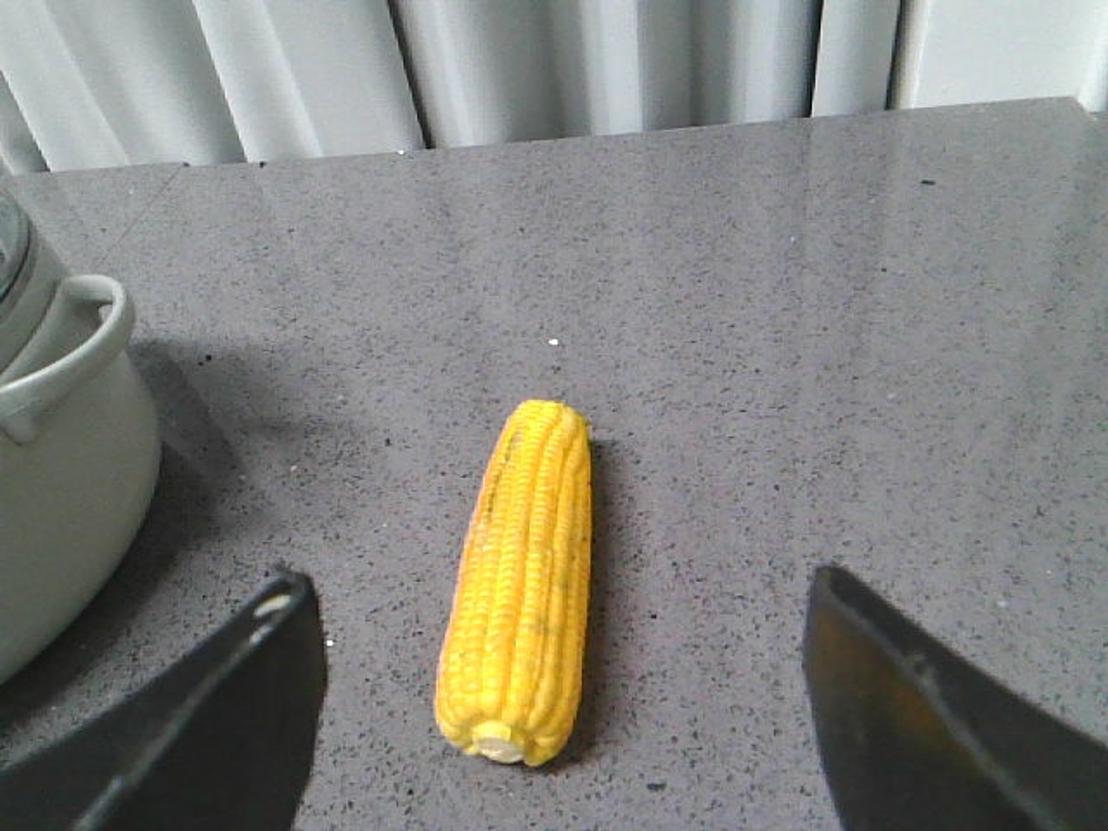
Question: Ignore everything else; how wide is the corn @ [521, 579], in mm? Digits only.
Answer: 51

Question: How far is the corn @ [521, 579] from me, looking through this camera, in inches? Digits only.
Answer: 11.9

